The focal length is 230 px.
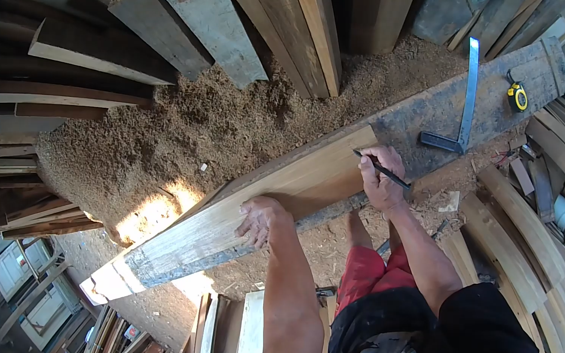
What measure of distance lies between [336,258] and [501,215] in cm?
105.0

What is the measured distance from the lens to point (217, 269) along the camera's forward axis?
1.606 m

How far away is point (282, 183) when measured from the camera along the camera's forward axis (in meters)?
0.508

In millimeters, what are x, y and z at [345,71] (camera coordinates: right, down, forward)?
(242, -414, 826)

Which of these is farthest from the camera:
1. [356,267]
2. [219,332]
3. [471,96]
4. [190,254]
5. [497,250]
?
[219,332]

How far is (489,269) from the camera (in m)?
0.780

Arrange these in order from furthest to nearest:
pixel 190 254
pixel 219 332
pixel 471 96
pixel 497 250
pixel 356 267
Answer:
pixel 219 332
pixel 497 250
pixel 356 267
pixel 190 254
pixel 471 96

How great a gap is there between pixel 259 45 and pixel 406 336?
83.1cm

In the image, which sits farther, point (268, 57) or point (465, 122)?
point (268, 57)

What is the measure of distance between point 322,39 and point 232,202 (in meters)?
0.452

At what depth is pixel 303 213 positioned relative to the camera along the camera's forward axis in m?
0.549

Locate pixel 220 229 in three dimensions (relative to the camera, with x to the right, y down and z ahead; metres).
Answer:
(-0.162, 0.137, 0.581)

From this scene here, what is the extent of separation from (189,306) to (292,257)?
2079mm

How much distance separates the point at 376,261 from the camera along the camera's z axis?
71.8 centimetres

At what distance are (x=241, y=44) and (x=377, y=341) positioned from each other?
2.654 ft

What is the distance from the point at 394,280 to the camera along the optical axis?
1.897 ft

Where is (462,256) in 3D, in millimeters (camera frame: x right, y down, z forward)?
(1026, 463, 982)

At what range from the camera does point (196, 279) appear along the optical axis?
170.0 cm

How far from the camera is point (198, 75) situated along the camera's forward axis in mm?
798

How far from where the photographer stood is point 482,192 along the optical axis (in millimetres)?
979

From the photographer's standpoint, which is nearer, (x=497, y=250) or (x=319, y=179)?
(x=319, y=179)

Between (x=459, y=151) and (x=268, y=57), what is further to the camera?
(x=268, y=57)

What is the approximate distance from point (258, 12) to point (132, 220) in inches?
48.98
